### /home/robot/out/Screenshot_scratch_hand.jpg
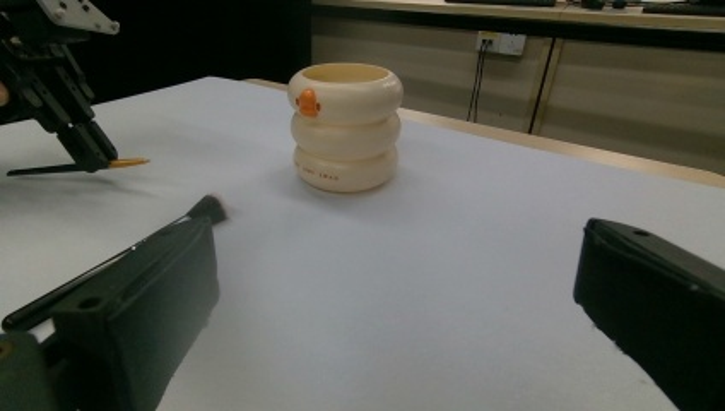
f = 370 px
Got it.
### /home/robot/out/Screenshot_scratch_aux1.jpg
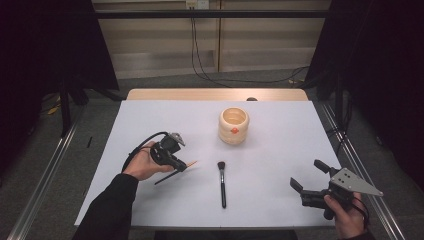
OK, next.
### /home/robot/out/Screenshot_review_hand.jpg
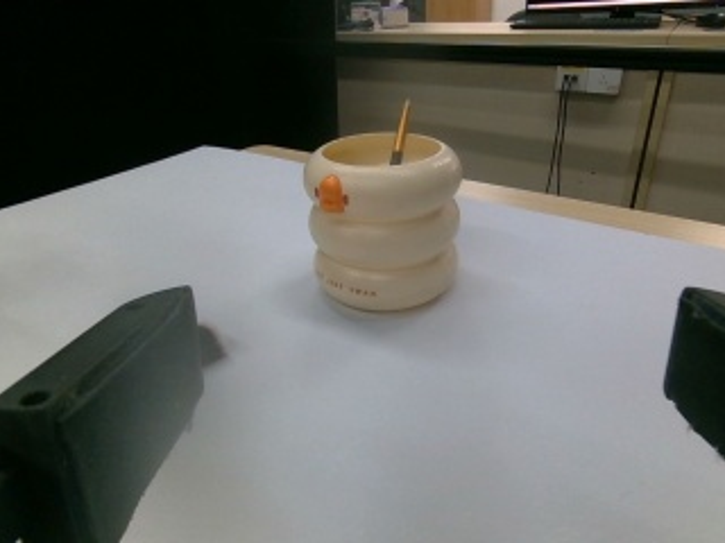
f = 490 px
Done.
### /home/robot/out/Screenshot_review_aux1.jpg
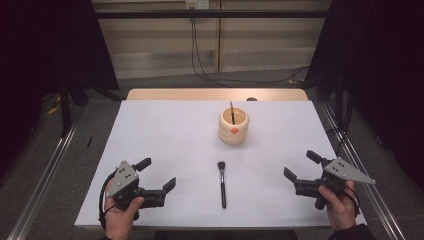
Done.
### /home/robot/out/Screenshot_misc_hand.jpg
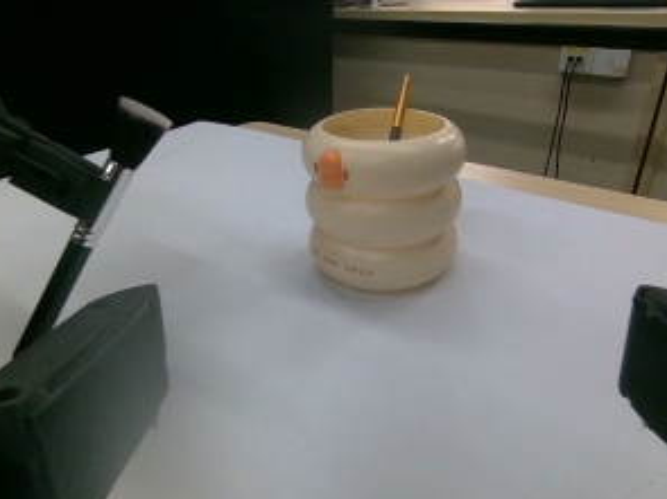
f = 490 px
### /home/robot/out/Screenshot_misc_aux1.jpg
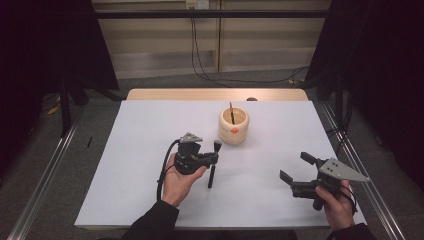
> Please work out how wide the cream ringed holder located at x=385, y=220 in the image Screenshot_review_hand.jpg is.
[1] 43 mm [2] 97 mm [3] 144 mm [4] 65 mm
[2]
